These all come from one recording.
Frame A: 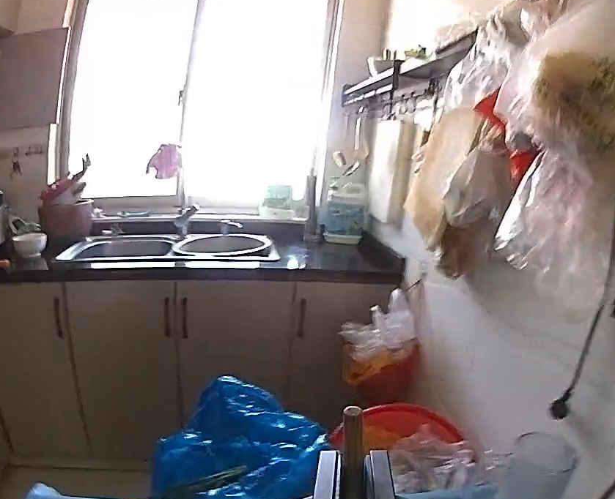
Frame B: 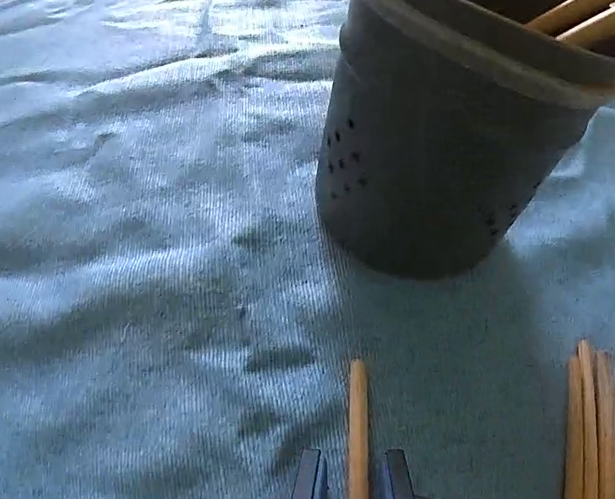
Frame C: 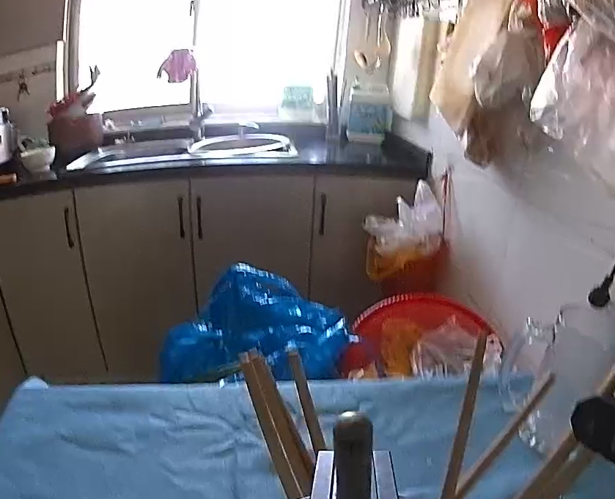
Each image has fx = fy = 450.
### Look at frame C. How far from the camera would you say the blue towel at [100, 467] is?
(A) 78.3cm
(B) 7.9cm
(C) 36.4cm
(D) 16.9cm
C

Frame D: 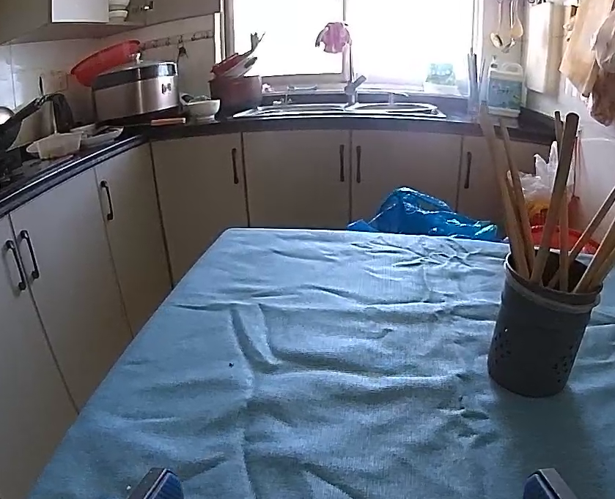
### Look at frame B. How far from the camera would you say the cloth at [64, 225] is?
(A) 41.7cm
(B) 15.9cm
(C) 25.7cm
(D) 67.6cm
B

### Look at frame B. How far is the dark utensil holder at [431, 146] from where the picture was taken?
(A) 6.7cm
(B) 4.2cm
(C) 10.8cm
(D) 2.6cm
C

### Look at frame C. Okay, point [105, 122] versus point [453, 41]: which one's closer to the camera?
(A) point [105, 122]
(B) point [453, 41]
B

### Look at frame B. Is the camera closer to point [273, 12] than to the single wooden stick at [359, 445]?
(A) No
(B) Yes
A

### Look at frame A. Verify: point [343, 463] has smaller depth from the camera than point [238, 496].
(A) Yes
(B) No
A

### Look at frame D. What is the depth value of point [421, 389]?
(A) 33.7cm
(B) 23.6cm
A

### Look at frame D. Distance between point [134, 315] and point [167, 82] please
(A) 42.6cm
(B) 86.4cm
B

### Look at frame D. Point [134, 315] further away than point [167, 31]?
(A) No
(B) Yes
A

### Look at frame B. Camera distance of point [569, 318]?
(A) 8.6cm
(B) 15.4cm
B

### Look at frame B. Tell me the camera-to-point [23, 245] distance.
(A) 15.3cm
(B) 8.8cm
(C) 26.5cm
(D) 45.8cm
A

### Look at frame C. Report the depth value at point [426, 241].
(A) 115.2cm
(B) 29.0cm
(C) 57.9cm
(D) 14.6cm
A

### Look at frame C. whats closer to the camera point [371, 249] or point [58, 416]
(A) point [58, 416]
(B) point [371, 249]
A

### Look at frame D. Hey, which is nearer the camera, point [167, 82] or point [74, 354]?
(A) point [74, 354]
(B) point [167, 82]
A

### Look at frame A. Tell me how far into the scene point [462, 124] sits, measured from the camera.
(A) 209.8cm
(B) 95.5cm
B

